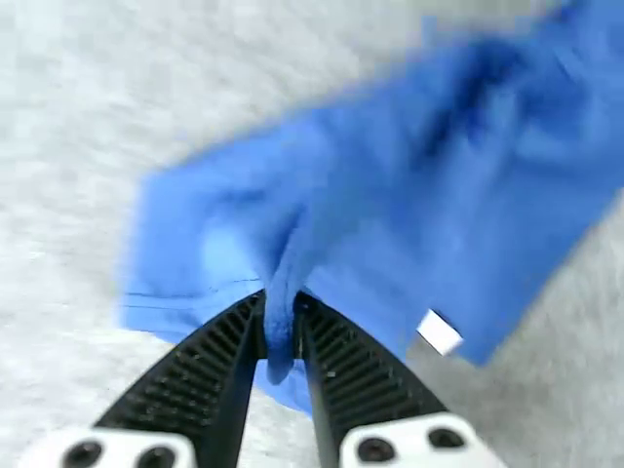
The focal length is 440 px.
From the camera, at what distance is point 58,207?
0.746 ft

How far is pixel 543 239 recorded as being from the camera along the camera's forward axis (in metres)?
0.21

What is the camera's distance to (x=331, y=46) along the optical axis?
0.695 ft

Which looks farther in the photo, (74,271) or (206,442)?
(74,271)

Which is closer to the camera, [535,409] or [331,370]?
[331,370]

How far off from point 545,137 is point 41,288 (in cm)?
26.2

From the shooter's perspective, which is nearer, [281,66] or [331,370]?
[331,370]

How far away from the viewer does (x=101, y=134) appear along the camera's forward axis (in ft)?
0.72

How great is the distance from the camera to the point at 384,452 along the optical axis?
0.07 metres

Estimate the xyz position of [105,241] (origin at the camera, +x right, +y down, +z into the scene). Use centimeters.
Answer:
(-10.1, 0.6, 23.0)

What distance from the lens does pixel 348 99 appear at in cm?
21.2

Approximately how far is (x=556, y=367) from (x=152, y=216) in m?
0.23

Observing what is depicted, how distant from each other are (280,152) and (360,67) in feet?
0.18

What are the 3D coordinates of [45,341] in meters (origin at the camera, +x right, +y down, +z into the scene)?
(-0.138, 0.061, 0.241)

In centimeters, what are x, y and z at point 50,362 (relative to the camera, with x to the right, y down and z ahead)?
(-13.6, 7.3, 24.3)

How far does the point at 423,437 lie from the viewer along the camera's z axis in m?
0.07

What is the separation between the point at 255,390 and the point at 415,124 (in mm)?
160

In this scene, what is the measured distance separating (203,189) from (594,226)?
192 mm

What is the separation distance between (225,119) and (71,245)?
10.4 centimetres

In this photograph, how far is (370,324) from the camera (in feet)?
0.72

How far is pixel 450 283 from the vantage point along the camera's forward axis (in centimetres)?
21.8
